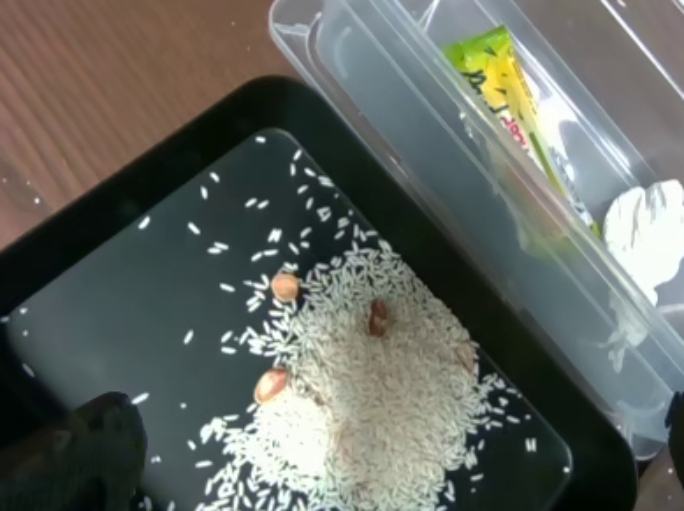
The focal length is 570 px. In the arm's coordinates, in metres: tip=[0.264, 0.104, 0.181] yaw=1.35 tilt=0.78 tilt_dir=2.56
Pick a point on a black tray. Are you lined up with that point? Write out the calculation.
Black tray: pixel (99, 288)
Going straight down, the gripper lands at: (268, 393)
Gap right in the picture ≈ -0.080 m
Gap up in the picture ≈ 0.046 m
Picture right, in the arm's axes = (cos(yaw), sin(yaw)) = (cos(1.35), sin(1.35)) = (0.219, 0.976)
Picture up, in the arm's axes = (-sin(yaw), cos(yaw)) = (-0.976, 0.219)
Move = gap right × picture right + gap up × picture up = -0.080 × (0.219, 0.976) + 0.046 × (-0.976, 0.219) = (-0.062, -0.068) m
Target = tip + move = (0.264, 0.104) + (-0.062, -0.068) = (0.202, 0.036) m
Length of the move = √((-0.062)² + (-0.068)²) = 0.092 m
Lined up (within 0.02 m)? 0.092 ≥ 0.02, so no
